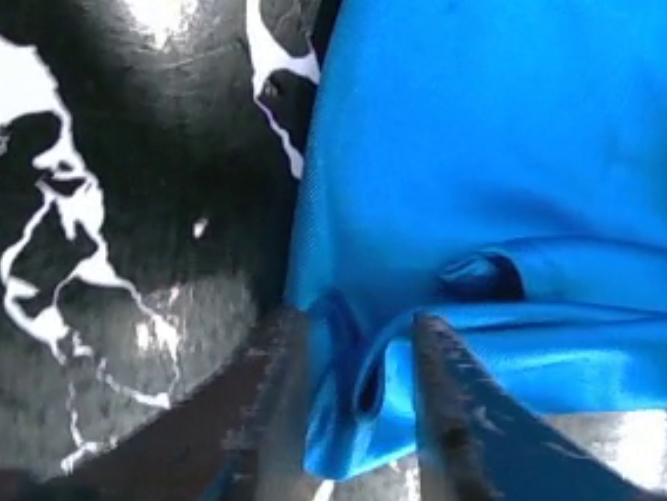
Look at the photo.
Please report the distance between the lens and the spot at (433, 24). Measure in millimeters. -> 152 mm
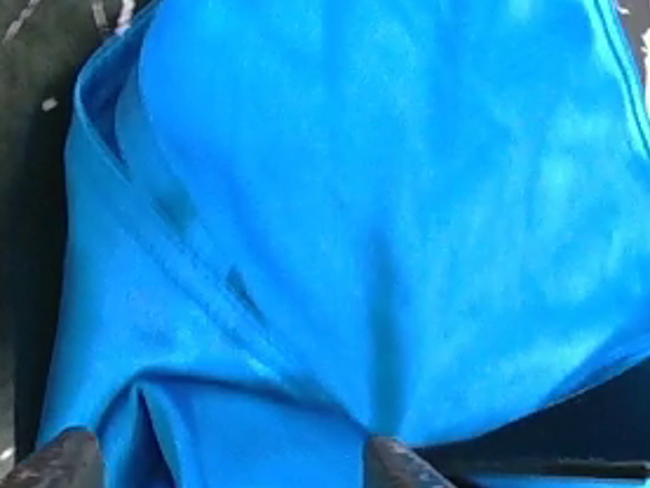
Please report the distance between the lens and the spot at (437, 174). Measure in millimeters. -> 253 mm
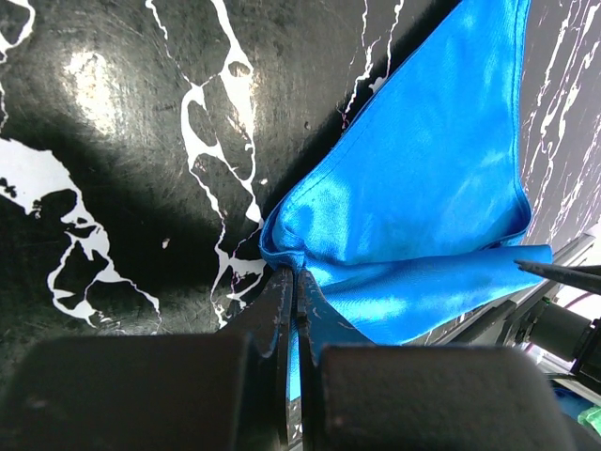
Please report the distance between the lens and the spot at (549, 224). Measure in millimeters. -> 421 mm
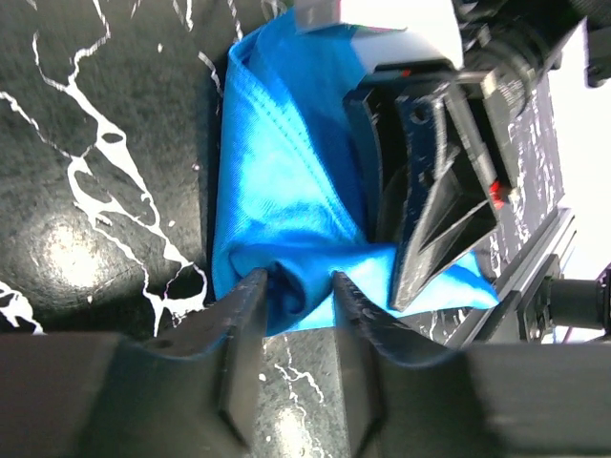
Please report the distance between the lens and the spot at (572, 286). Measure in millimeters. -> 466 mm
